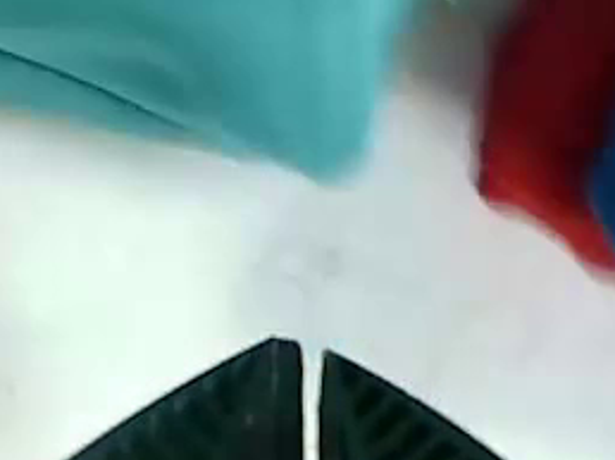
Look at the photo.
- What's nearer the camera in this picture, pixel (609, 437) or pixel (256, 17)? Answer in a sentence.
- Of pixel (609, 437) and pixel (256, 17), nearest the camera position is pixel (256, 17).
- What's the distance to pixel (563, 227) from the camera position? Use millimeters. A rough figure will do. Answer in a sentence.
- From the lens, pixel (563, 227) is about 142 mm away.
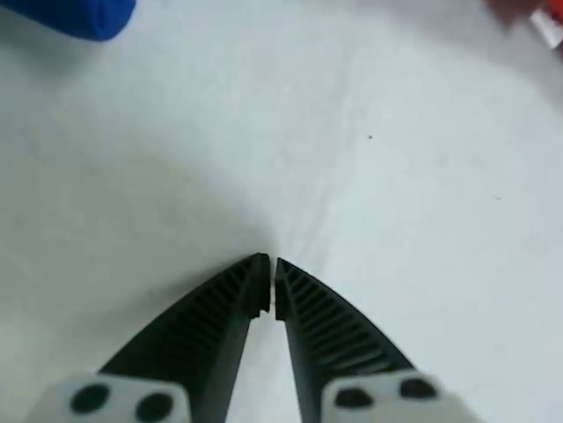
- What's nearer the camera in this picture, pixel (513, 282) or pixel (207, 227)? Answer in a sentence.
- Of pixel (513, 282) and pixel (207, 227), nearest the camera position is pixel (207, 227).
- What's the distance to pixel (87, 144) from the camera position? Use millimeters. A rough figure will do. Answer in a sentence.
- From the lens, pixel (87, 144) is about 101 mm away.
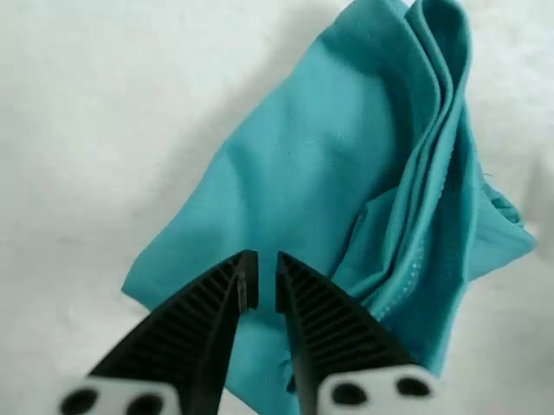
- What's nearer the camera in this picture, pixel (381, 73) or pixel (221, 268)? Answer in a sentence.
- Of pixel (381, 73) and pixel (221, 268), nearest the camera position is pixel (221, 268).
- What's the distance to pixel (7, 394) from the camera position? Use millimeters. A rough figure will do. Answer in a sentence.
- From the lens, pixel (7, 394) is about 224 mm away.
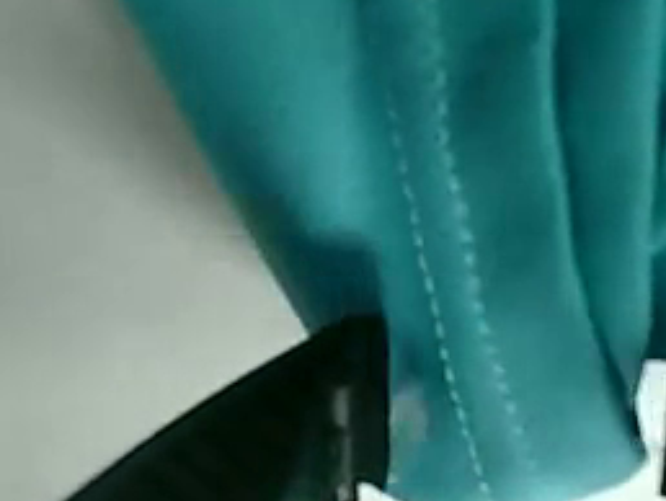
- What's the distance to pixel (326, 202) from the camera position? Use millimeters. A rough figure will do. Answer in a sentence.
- From the lens, pixel (326, 202) is about 119 mm away.
